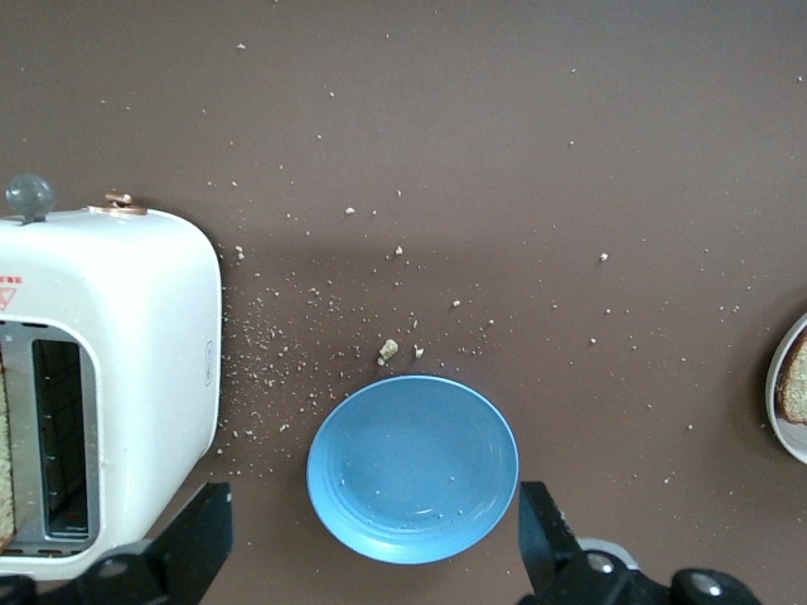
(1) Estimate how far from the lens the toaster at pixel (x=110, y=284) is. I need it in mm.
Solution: 262 millimeters
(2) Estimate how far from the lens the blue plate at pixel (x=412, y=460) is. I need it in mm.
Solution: 470 millimeters
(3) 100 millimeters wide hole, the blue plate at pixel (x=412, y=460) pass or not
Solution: no
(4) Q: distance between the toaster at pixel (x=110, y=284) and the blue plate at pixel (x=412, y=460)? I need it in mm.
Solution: 311 millimeters
